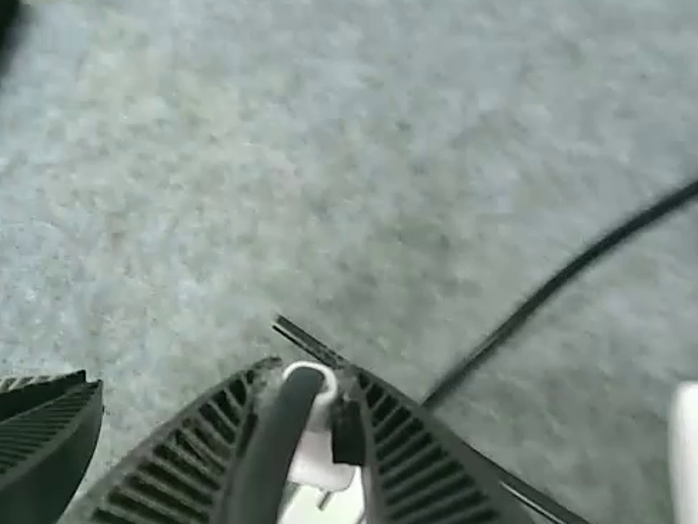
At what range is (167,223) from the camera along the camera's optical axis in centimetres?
26.3

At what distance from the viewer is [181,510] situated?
0.088 meters

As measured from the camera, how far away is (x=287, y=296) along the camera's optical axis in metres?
0.235

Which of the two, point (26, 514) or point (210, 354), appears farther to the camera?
point (210, 354)

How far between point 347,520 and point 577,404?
77 millimetres

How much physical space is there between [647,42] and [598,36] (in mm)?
17

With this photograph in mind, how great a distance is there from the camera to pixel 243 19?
0.982ft

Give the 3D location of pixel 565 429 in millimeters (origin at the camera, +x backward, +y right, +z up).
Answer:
(-192, 65, -50)

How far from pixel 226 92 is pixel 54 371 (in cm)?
13.6

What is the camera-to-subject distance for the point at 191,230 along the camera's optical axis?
25.8 cm

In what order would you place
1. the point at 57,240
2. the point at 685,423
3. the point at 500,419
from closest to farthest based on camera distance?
the point at 685,423 → the point at 500,419 → the point at 57,240

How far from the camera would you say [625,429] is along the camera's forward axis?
18.7 centimetres

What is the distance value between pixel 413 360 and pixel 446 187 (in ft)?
0.217

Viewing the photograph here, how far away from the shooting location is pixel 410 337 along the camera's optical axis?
216mm

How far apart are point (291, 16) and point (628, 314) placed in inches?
7.59

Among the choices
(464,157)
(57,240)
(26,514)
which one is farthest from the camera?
(57,240)

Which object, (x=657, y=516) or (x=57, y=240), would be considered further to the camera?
(x=57, y=240)

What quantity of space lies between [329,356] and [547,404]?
0.238 ft

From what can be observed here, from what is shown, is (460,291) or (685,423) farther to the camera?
(460,291)

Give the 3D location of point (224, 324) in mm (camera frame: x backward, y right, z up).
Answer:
(-237, -46, -23)

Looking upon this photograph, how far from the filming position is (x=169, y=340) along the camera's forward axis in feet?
0.790

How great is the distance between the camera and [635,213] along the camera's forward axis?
0.702 ft

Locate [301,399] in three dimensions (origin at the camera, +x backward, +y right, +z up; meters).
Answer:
(-0.110, -0.008, -0.024)
